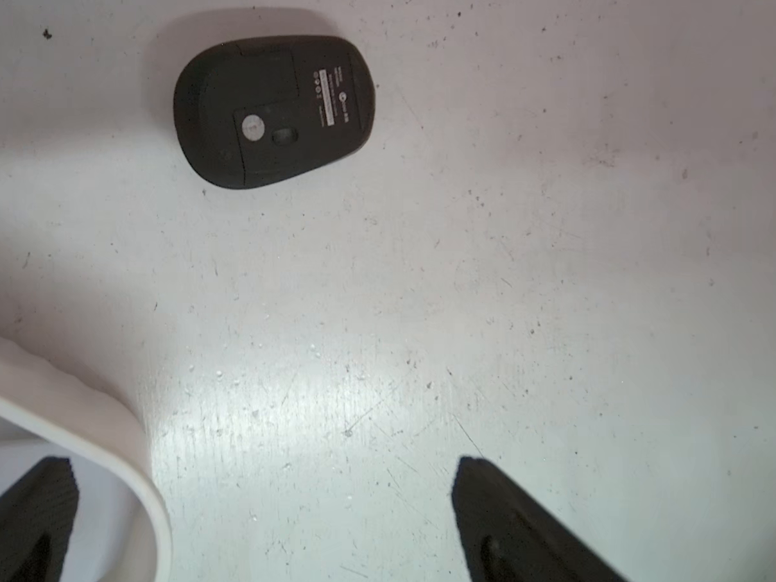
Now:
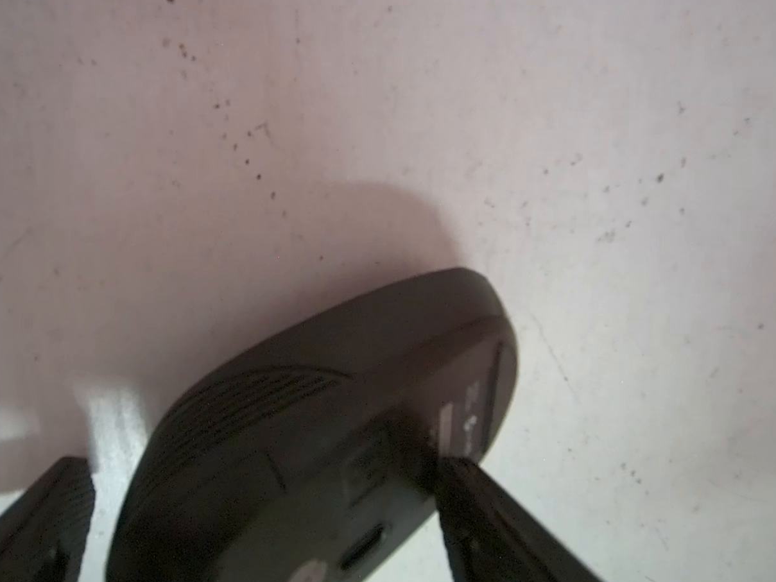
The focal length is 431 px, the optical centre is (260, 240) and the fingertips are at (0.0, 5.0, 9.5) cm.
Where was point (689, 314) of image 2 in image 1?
[493, 96]
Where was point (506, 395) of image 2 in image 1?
[369, 107]
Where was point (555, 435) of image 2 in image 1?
[420, 163]
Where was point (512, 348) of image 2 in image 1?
[369, 81]
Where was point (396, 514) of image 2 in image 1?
[301, 127]
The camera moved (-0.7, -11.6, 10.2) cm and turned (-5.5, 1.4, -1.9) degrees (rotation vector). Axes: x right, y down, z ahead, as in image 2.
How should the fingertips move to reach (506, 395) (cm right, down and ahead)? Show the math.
In image 1: (369, 107)
Lens distortion: small, but non-square pixels can throw off triangulation
Estimated depth ≈ 9.9 cm
Right of the camera ≈ 5.7 cm
Down from the camera ≈ 3.4 cm
Offset = (right, down, depth) - fingertips = (5.7, 3.4, 9.9) - (0.0, 5.0, 9.5) = (5.7, -1.6, 0.4) cm
Between the fingers? no
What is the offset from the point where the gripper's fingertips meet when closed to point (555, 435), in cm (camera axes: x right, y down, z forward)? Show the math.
In image 1: (420, 163)
Lens distortion: small
Corrected for the turn = (420, 163) rotated by (5.5, -1.4, 1.9) degrees = (415, 126)
Parallax in y = 126 - 435 = -309 px
Pixels from centre = 126 - 240 = -114 px
Depth = (focal length × move down - pixels from centre × move ahead) / parallax = (431 × (-11.6) - (-114) × 10.2) / (-309) = (-4999.6 - (-1162.8)) / (-309) = -3836.8 / (-309) = 12.4 cm
Right of the camera ≈ 8.5 cm
Down from the camera ≈ 5.3 cm
Offset = (right, down, depth) - fingertips = (8.5, 5.3, 12.4) - (0.0, 5.0, 9.5) = (8.5, 0.3, 2.9) cm
Between the fingers? no
